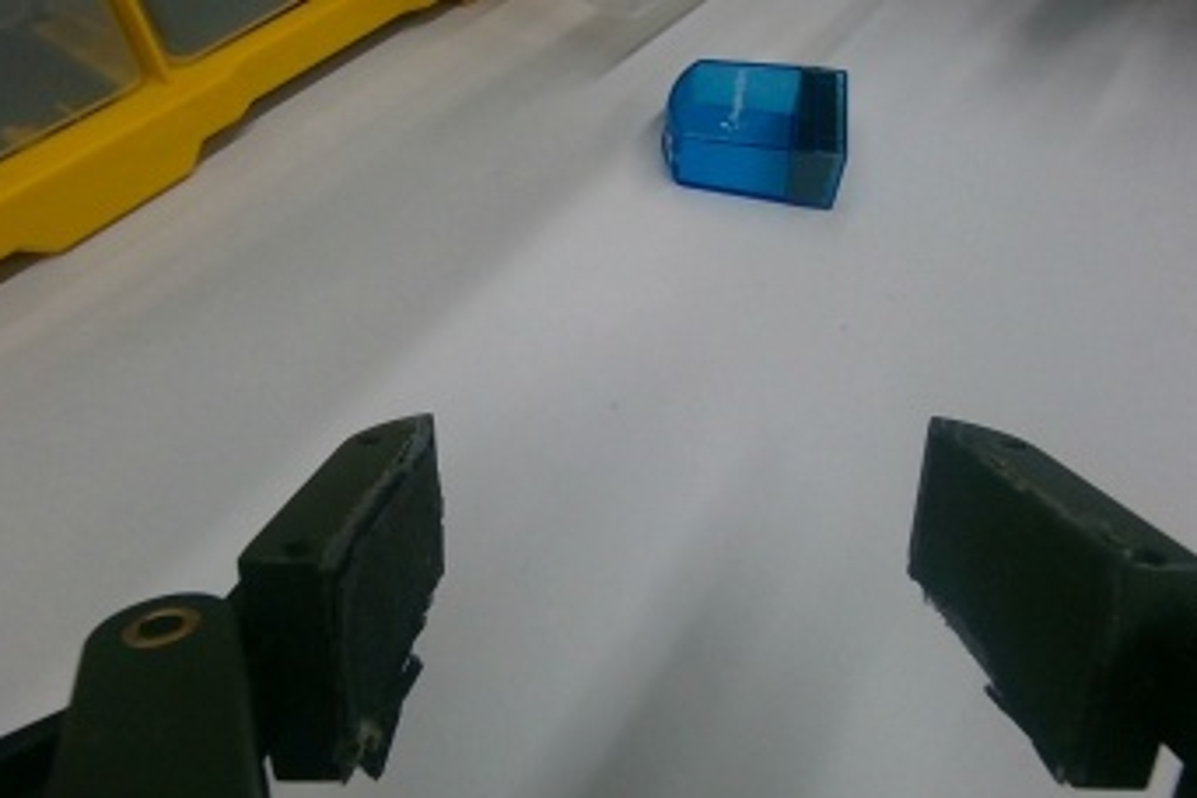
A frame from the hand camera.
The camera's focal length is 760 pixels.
<question>How wide must the gripper open to fit around the small blue box? Measure in metres.</question>
<answer>0.057</answer>
<question>dist the yellow case seen at (64, 183) to the small blue box seen at (757, 113)? Measure in metres.</question>
<answer>0.215</answer>
